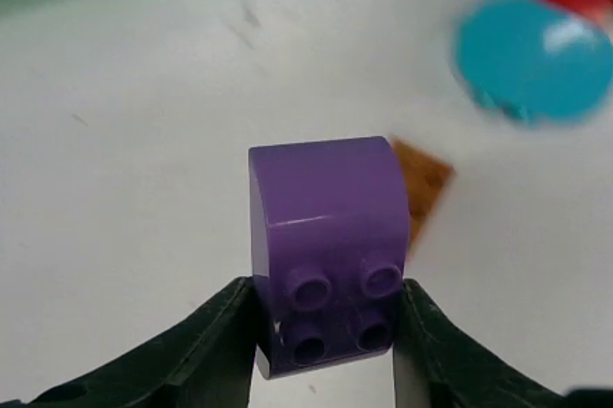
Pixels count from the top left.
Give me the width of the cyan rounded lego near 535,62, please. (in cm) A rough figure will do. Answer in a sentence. The width across the cyan rounded lego near 535,62 works out to 4cm.
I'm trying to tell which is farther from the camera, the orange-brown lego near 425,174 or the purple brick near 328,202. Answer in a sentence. Of the two, the orange-brown lego near 425,174 and the purple brick near 328,202, the farther is the orange-brown lego.
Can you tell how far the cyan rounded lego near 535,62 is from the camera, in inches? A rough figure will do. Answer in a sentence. From where the picture was taken, the cyan rounded lego near 535,62 is about 8in away.
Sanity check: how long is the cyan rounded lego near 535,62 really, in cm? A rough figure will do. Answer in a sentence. The true length of the cyan rounded lego near 535,62, not its pixel size, is 6cm.
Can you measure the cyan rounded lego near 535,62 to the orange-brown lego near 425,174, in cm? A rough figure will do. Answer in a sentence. The distance of the cyan rounded lego near 535,62 from the orange-brown lego near 425,174 is about 6cm.
